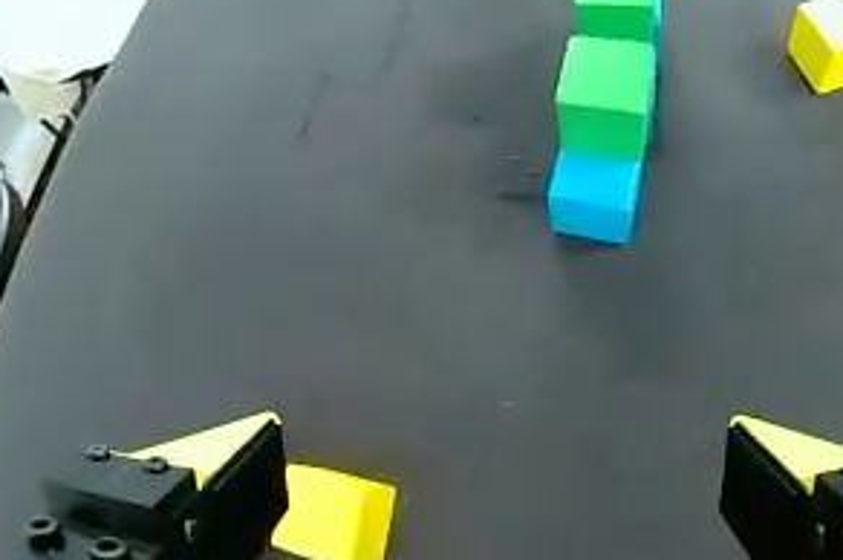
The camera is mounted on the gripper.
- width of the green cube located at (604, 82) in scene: 3cm
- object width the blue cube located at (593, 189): 3cm
